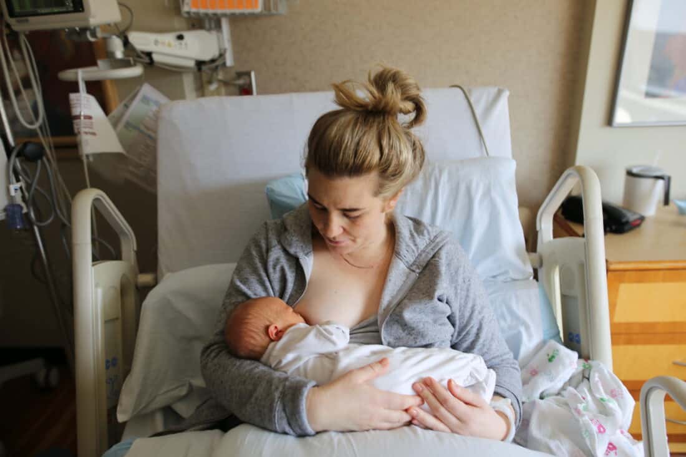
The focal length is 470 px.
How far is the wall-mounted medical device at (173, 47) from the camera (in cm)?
163.1
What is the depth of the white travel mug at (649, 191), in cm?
169.2
